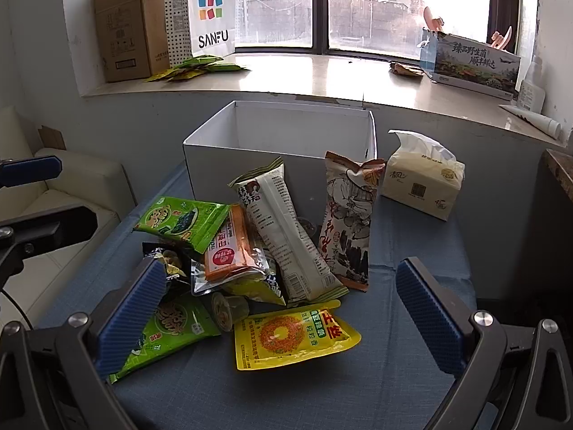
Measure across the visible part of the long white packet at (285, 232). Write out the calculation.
Actual size ≈ 18.4 cm
Opposite edges: (254, 169), (320, 301)
Size in the image = √((320 − 254)² + (301 − 169)²) = 148 px
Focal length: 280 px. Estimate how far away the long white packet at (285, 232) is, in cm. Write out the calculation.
Depth = focal length × actual size / size in the image = 280 × 18.4 / 148 = 34.8 cm
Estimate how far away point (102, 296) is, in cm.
31.2
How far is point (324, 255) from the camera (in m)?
0.33
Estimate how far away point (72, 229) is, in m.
0.10
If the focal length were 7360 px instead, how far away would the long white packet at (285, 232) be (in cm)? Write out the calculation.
Depth = focal length × actual size / size in the image = 7360 × 18.4 / 148 = 915.0 cm
